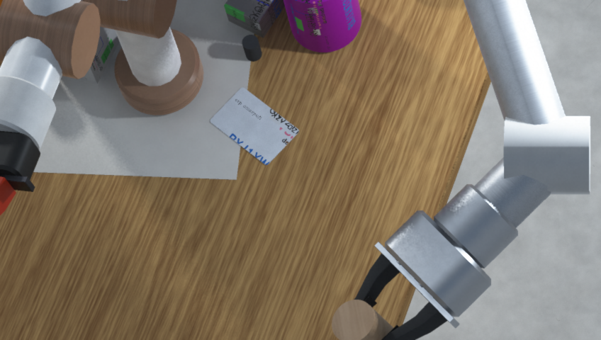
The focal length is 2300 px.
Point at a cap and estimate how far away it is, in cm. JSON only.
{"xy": [251, 47], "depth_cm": 250.2}
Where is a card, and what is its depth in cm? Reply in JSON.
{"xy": [254, 126], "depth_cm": 249.2}
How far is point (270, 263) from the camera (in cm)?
242.2
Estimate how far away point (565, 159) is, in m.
2.13
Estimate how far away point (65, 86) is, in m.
2.54
